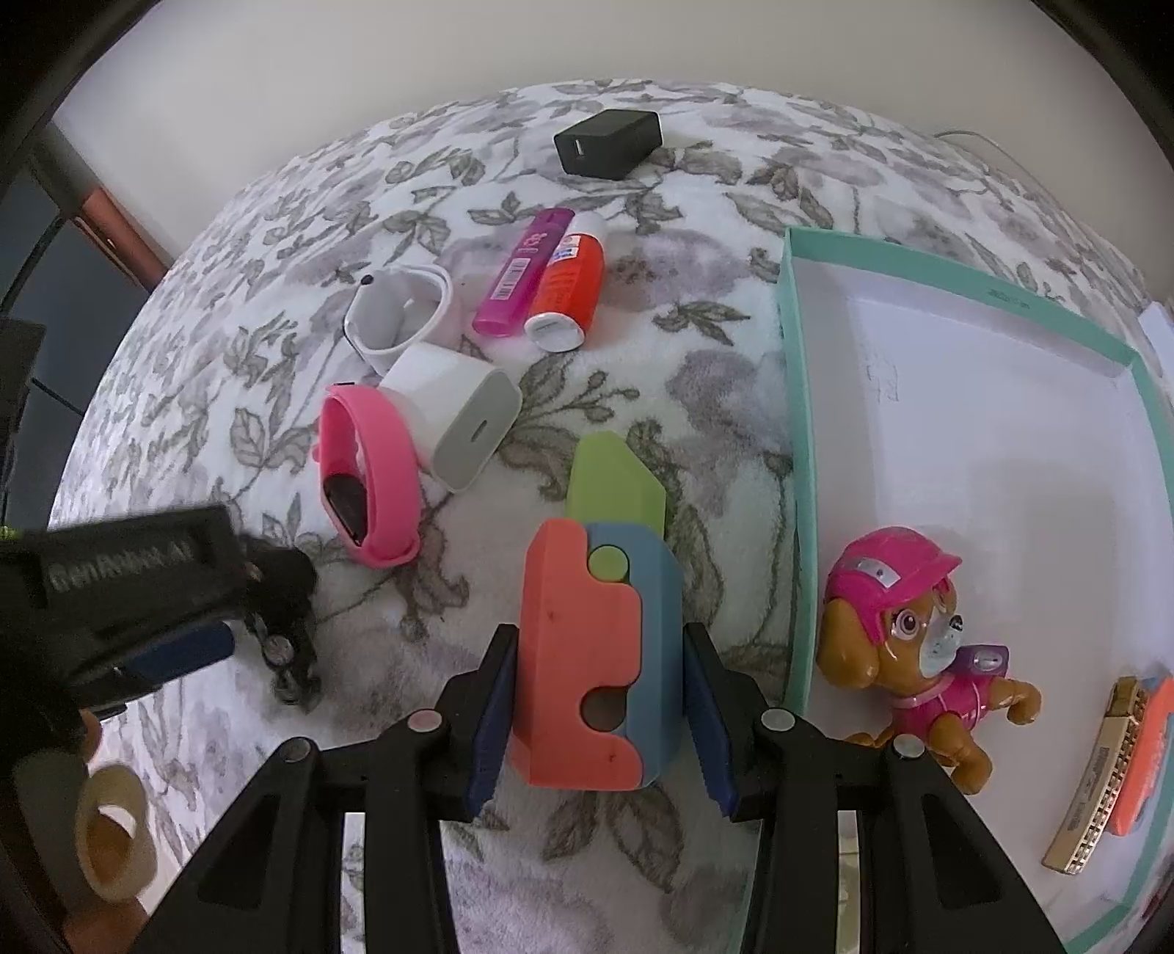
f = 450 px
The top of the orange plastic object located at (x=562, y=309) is 2.0 centimeters above the bed.
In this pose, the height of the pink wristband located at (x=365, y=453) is 4.2 centimeters.
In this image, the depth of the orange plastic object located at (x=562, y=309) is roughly 15.0 centimeters.
